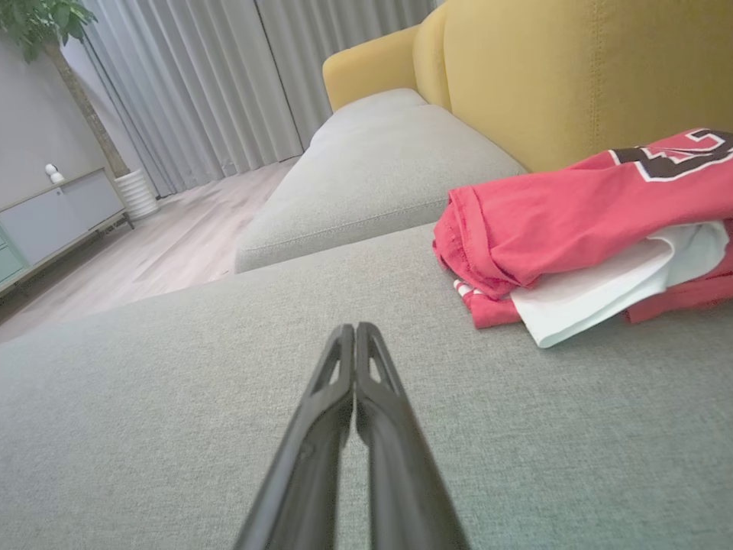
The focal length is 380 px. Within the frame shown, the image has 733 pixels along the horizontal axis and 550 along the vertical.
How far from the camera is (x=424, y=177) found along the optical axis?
2.205 ft

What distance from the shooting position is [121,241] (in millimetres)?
2632

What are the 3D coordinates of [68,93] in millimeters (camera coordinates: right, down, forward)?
(-2396, -1464, 2956)

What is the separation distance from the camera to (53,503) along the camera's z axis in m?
0.21

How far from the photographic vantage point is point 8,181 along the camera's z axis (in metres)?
2.33

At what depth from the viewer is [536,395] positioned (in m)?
0.19

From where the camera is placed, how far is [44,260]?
82.65 inches

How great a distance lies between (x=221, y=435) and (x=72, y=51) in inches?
169.02

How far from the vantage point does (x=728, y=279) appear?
197 millimetres

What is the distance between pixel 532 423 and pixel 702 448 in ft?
0.22

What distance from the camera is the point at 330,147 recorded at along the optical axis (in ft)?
3.79

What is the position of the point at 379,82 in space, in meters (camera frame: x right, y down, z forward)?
(0.082, -1.311, 2.664)

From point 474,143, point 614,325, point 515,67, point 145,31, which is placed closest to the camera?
point 614,325

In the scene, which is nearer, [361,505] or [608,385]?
[361,505]

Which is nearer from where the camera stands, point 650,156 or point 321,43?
point 650,156

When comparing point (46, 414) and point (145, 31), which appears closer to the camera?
point (46, 414)

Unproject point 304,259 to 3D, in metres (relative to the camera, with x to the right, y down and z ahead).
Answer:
(-0.076, -0.019, 0.458)

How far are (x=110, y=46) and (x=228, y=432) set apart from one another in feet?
14.28

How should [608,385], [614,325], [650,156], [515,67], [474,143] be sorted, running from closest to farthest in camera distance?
[608,385], [614,325], [650,156], [515,67], [474,143]

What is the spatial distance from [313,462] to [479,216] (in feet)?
0.83

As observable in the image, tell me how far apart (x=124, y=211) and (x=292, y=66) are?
1899 millimetres

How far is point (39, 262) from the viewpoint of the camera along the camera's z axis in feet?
6.79

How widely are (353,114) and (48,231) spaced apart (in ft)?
6.37
